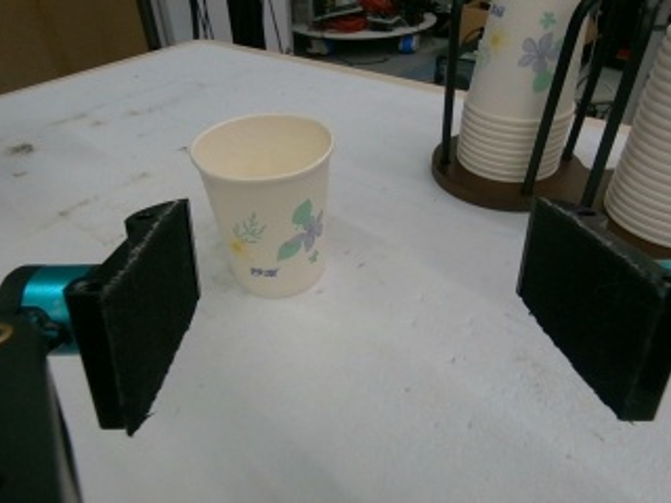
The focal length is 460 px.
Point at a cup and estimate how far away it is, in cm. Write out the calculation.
Location: (258, 154)
Endpoints: (262, 116), (262, 294)
Size in the image = 294 − 116 = 178 px
Actual size ≈ 9.7 cm
Distance = focal length × actual size / size in the image = 460 × 9.7 / 178 = 25.1 cm
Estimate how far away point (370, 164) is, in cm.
36.8
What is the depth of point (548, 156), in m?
0.30
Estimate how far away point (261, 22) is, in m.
1.48
